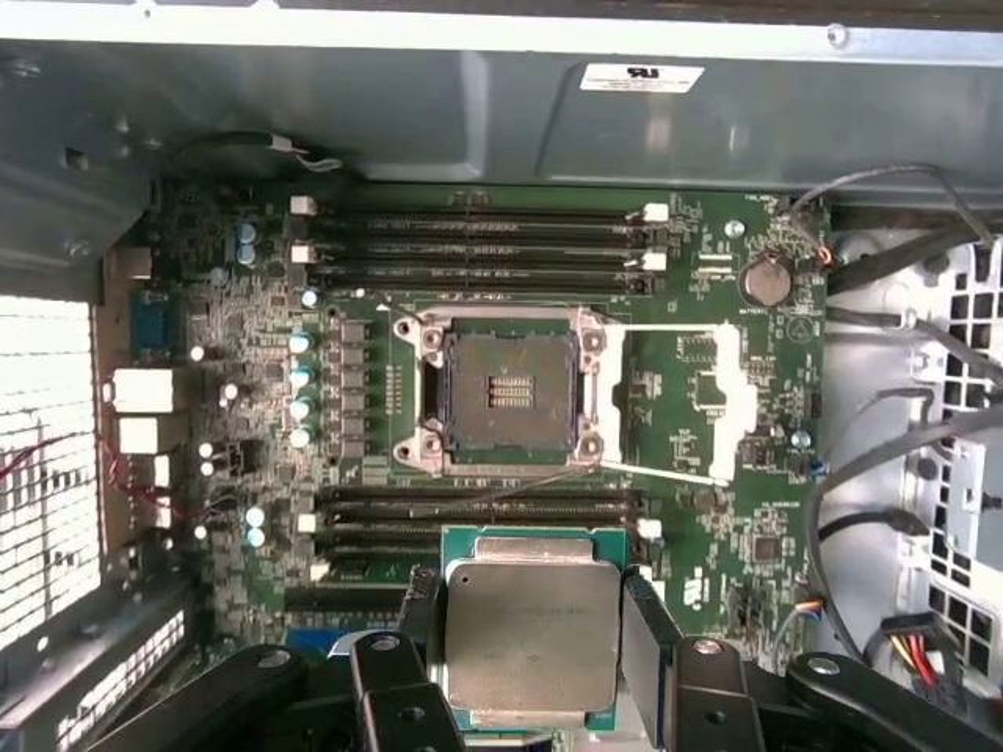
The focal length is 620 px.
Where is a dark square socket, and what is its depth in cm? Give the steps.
Pixel: (505, 394)
Opposite edges: (445, 392), (575, 392)
Apparent span = 575 - 445 = 130 px
True span: about 5.8 cm
Distance = focal length * true span / apparent span = 620 * 5.8 / 130 = 27.7 cm
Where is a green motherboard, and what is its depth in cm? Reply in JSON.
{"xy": [737, 516], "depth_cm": 28.9}
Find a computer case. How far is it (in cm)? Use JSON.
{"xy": [472, 110], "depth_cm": 19.2}
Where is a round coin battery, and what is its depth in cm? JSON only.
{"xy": [764, 282], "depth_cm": 27.4}
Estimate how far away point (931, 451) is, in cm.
29.9
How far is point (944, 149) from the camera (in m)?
0.22
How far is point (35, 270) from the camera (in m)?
0.20
